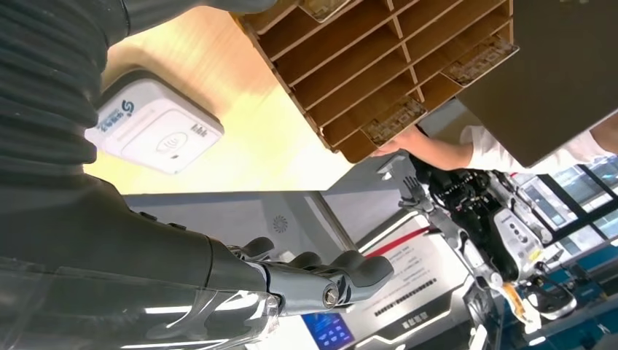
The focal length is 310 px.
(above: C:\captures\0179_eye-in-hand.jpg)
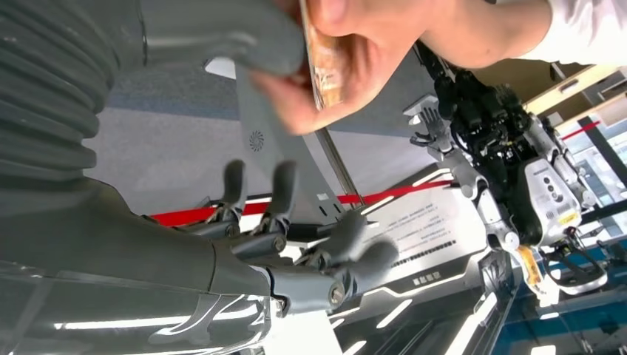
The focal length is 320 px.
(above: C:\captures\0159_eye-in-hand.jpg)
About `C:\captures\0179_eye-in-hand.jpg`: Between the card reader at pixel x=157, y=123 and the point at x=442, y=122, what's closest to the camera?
The card reader at pixel x=157, y=123.
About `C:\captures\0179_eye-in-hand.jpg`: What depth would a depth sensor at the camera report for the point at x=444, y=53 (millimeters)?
290 millimeters.
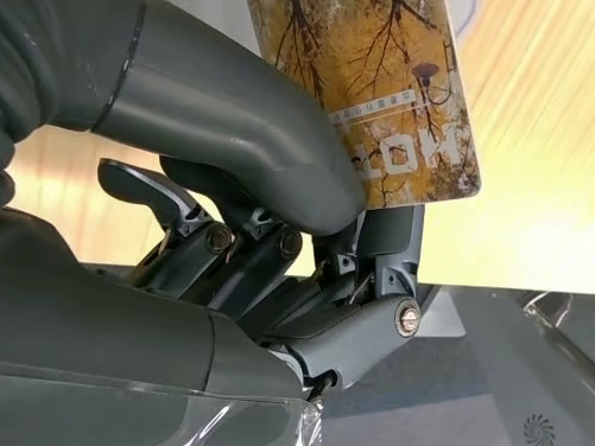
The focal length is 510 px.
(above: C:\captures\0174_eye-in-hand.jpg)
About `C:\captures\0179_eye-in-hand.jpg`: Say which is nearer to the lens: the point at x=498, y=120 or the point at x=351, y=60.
The point at x=351, y=60.
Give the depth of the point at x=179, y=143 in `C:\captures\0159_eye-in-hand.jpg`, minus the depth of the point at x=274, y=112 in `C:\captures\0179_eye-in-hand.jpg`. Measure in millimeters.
1725 millimeters.
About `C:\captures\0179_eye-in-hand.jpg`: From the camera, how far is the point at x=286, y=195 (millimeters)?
1678 millimeters.
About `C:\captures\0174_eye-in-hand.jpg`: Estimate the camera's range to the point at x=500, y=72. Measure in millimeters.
228 millimeters.
